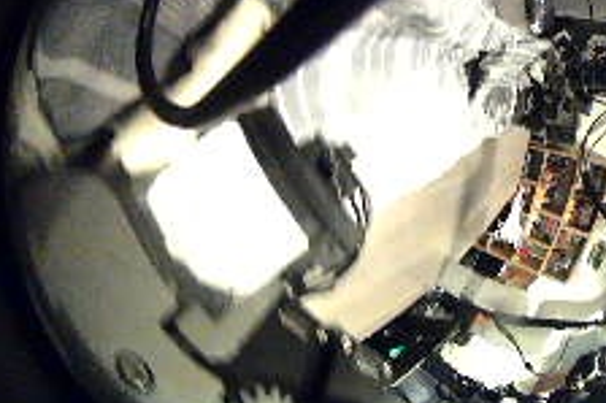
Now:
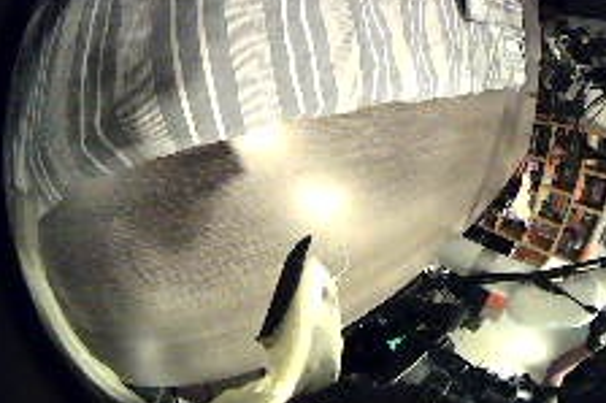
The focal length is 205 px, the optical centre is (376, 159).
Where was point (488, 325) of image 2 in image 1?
[477, 340]
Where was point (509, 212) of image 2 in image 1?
[501, 233]
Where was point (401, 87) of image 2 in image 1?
[426, 179]
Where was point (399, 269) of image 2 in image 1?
[407, 293]
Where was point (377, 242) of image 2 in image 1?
[396, 275]
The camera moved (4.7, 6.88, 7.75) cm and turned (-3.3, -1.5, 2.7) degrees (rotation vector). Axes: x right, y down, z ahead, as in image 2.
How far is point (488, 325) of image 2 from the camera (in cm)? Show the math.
Match in image 1: (477, 340)
Lens distortion: too large to triangulate
Depth: about 235.1 cm
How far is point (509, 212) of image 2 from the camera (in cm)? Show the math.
Match in image 1: (501, 233)
Lens distortion: too large to triangulate
Depth: about 145.4 cm
